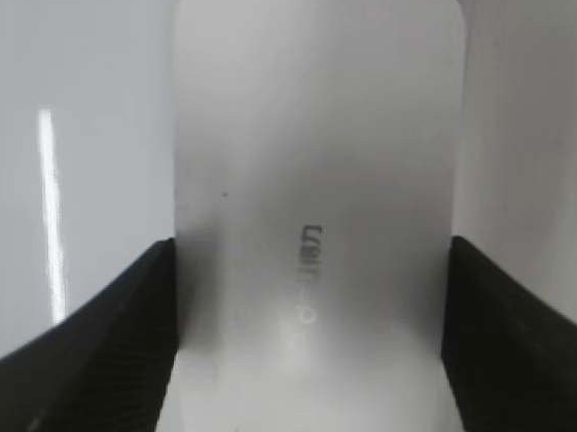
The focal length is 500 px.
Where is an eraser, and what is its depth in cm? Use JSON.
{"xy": [317, 196], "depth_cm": 11.3}
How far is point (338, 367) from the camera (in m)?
0.12
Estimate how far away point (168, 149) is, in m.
0.19
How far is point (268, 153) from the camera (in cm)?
11.3
